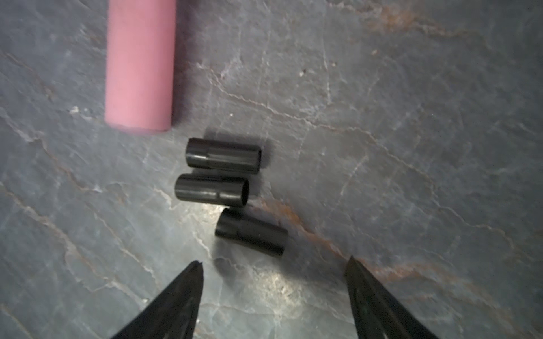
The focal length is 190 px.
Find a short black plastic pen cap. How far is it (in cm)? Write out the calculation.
Pixel: (251, 232)
Opposite edges: (218, 220), (286, 244)
Size in the image = sqrt((286 - 218)^2 + (244 - 220)^2) = 72 px
Physical size: about 3.4 cm
Depth = focal length * physical size / size in the image = 190 * 3.4 / 72 = 9.0 cm
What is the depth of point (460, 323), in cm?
9.1
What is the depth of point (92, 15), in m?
0.100
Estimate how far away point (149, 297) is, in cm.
11.1
